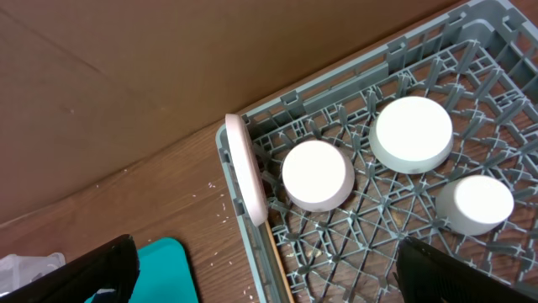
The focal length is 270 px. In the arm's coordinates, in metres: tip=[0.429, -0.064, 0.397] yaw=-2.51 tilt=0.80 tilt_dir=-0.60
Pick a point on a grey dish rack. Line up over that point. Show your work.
Grey dish rack: pixel (353, 244)
Spot straight below the gripper: (344, 240)
Gap right in the picture: about 0.013 m
Gap up in the picture: about -0.006 m
Picture right, in the arm's axes = (cos(yaw), sin(yaw)) = (cos(-2.51), sin(-2.51)) = (-0.807, -0.590)
Picture up, in the arm's axes = (-sin(yaw), cos(yaw)) = (0.590, -0.807)
Move = gap right * picture right + gap up * picture up = 0.013 * (-0.807, -0.590) + (-0.006) * (0.590, -0.807) = (-0.014, -0.003) m
Target = tip + move = (0.429, -0.064) + (-0.014, -0.003) = (0.415, -0.067) m
Length of the move = sqrt((-0.014)^2 + (-0.003)^2) = 0.014 m
Lined up before the move (within 0.02 m)? 0.014 < 0.02, so yes
